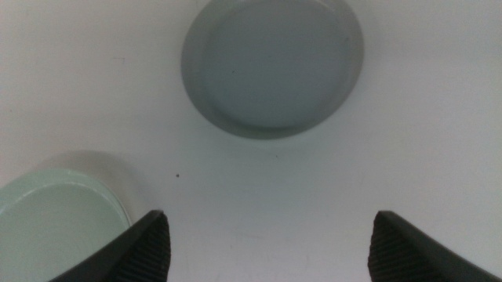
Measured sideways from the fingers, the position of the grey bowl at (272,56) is 16 mm right.
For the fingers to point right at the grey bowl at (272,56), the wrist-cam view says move up.
